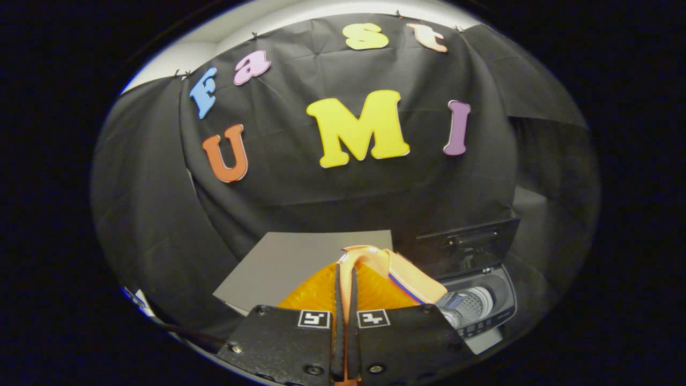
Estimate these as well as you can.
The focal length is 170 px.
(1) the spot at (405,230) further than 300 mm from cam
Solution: yes
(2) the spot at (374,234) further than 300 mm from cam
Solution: yes
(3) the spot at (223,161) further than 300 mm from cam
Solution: yes
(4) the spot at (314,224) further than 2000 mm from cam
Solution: no
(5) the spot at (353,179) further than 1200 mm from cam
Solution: no
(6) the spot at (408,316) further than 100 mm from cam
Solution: no
